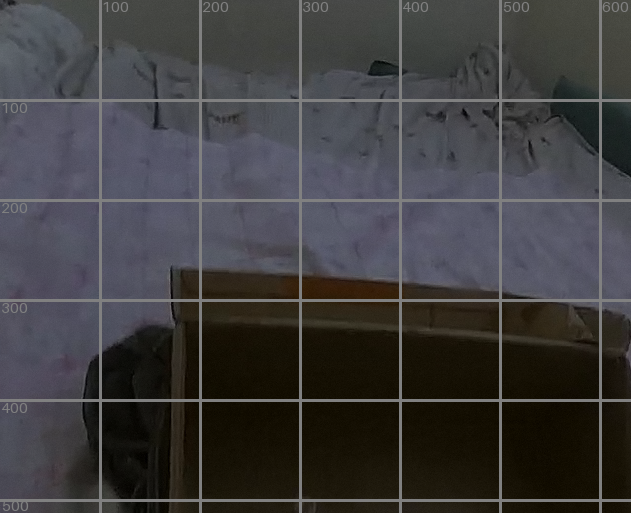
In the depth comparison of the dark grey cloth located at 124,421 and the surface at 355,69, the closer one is the dark grey cloth located at 124,421.
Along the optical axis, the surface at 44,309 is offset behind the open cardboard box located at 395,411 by 11.5 cm.
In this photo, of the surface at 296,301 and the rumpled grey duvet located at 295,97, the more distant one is the rumpled grey duvet located at 295,97.
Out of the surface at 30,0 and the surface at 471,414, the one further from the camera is the surface at 30,0.
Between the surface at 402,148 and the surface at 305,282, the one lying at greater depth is the surface at 402,148.
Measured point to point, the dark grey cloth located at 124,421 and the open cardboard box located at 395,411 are 18.1 cm apart.
